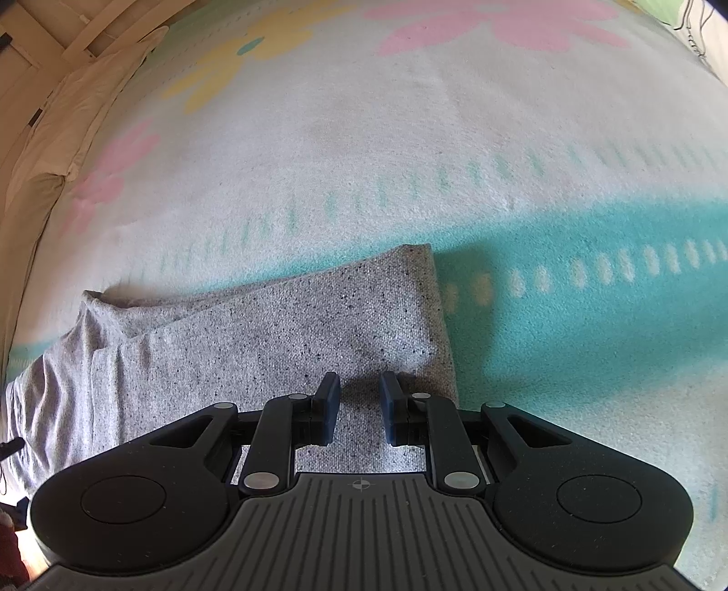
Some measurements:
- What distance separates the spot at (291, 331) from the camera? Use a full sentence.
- Measured from the camera, the spot at (291, 331) is 15.5 cm away.
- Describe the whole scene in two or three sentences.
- A folded piece of speckled grey fabric lies on a pale sheet decorated with pink and yellow flowers and teal patterns. A black two-fingered gripper reaches in from the bottom of the view, in front of the grey fabric. Some beige material and wood are visible in the upper left corner.
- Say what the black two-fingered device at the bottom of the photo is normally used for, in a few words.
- Gripping and picking up objects.
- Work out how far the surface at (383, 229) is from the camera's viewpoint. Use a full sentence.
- The surface at (383, 229) has a depth from the camera of 19.4 cm.
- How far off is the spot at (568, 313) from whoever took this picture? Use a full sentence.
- The z-distance from the camera to the spot at (568, 313) is 14.0 cm.
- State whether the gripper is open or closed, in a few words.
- It is open.
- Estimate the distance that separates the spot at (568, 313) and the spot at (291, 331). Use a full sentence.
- The segment joining the spot at (568, 313) and the spot at (291, 331) has a length of 12.9 cm.
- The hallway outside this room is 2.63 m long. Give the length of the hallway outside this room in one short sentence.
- The hallway is 2.63 m long.
